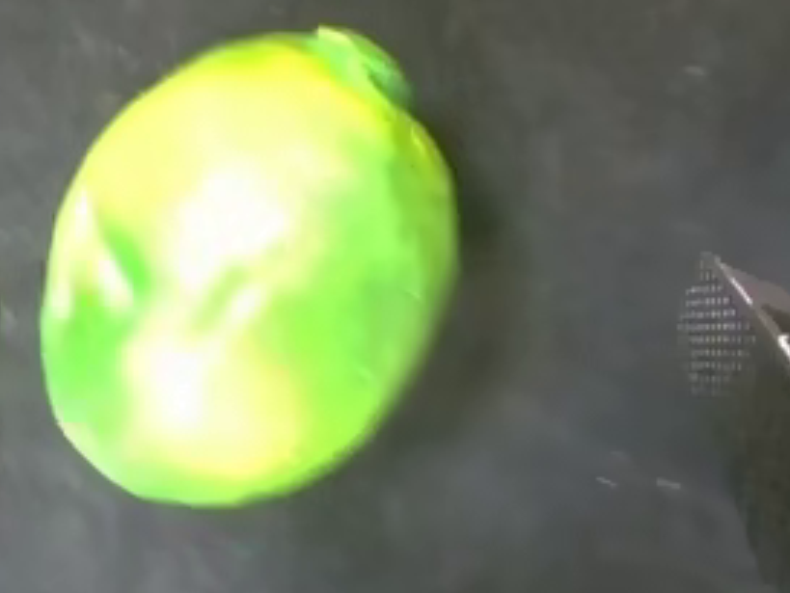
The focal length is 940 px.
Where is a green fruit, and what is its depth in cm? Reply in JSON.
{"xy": [256, 229], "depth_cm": 12.7}
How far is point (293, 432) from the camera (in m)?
0.141
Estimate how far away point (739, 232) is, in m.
0.177
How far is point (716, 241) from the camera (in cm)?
17.8
